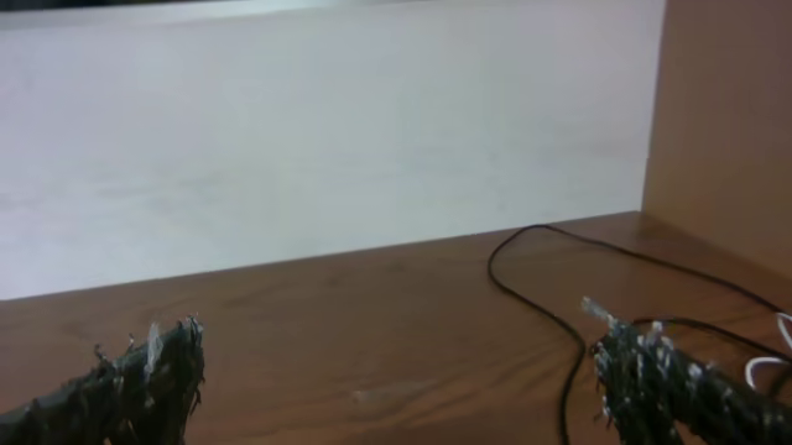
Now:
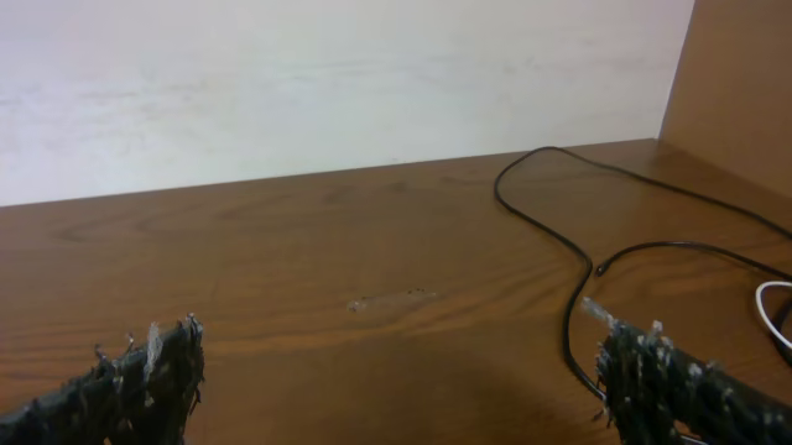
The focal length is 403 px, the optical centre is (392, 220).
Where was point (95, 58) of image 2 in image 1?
[115, 159]
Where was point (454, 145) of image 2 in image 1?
[448, 225]
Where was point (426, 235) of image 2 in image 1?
[424, 318]
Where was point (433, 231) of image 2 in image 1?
[431, 314]
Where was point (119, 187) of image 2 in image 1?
[126, 275]
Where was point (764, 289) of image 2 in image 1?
[753, 367]
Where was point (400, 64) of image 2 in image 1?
[394, 155]
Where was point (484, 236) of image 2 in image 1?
[480, 318]
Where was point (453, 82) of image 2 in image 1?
[443, 168]
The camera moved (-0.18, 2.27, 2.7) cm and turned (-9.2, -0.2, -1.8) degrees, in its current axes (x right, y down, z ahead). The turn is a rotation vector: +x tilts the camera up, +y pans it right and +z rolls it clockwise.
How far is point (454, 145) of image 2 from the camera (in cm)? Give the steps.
Same point in image 1: (448, 225)
Lens distortion: small
Without the rotation = (448, 225) rotated by (9.2, 0.2, 1.8) degrees = (451, 162)
Disparity in y = 162 - 145 = 17 px
Pixels from centre = 162 - 220 = -58 px
Depth = (focal length * move down - pixels from centre * move ahead) / disparity = (403 * 2.27 - (-58) * 2.7) / 17 = (914.81 - (-156.6)) / 17 = 1071.41 / 17 = 63.0 cm
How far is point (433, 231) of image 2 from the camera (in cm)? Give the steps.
Same point in image 1: (431, 314)
Lens distortion: small
Without the rotation = (431, 314) rotated by (9.2, 0.2, 1.8) degrees = (430, 249)
Disparity in y = 249 - 231 = 18 px
Pixels from centre = 249 - 220 = 29 px
Depth = (focal length * move down - pixels from centre * move ahead) / disparity = (403 * 2.27 - 29 * 2.7) / 18 = (914.81 - 78.3) / 18 = 836.51 / 18 = 46.5 cm
